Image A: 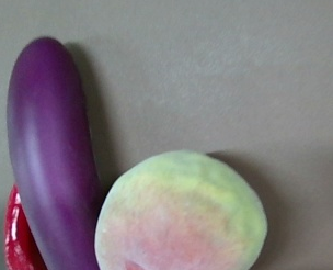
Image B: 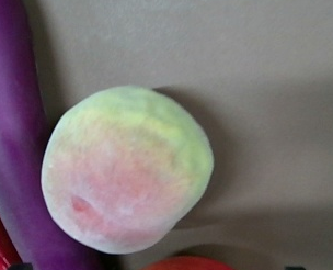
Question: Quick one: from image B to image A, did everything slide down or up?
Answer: Down.

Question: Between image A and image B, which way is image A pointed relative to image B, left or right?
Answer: Left.

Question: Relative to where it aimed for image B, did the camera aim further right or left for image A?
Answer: Left.

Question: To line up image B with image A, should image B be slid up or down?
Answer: Down.

